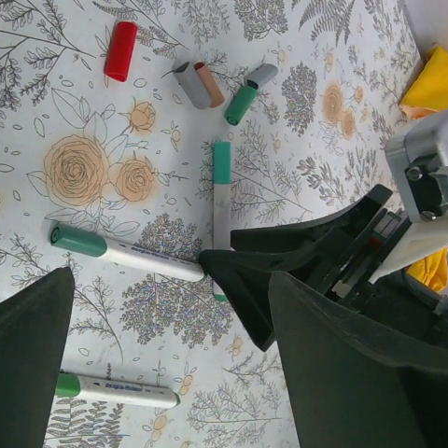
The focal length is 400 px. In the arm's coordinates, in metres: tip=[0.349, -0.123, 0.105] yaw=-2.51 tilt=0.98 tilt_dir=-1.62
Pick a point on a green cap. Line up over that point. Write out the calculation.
Green cap: at (68, 238)
Where the gripper would land: (60, 241)
Error right in the picture ≈ 0.005 m
Error up in the picture ≈ 0.001 m
Picture right, in the arm's axes = (cos(yaw), sin(yaw)) = (cos(-2.51), sin(-2.51)) = (-0.807, -0.590)
Picture up, in the arm's axes = (-sin(yaw), cos(yaw)) = (0.590, -0.807)
Move = error right × picture right + error up × picture up = 0.005 × (-0.807, -0.590) + 0.001 × (0.590, -0.807) = (-0.003, -0.004) m
Goal = tip + move = (0.349, -0.123) + (-0.003, -0.004) = (0.346, -0.127) m
Length of the move = √((-0.003)² + (-0.004)²) = 0.005 m
Lined up before the move (within 0.02 m)? 0.005 < 0.02, so yes
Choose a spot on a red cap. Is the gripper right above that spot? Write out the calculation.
Red cap: at (123, 37)
Where the gripper would land: (60, 241)
Error right in the picture ≈ 0.042 m
Error up in the picture ≈ 0.110 m
Picture right, in the arm's axes = (cos(yaw), sin(yaw)) = (cos(-2.51), sin(-2.51)) = (-0.807, -0.590)
Picture up, in the arm's axes = (-sin(yaw), cos(yaw)) = (0.590, -0.807)
Move = error right × picture right + error up × picture up = 0.042 × (-0.807, -0.590) + 0.110 × (0.590, -0.807) = (0.031, -0.114) m
Goal = tip + move = (0.349, -0.123) + (0.031, -0.114) = (0.380, -0.237) m
Length of the move = √(0.031² + (-0.114)²) = 0.118 m
Lined up (within 0.02 m)? 0.118 ≥ 0.02, so no
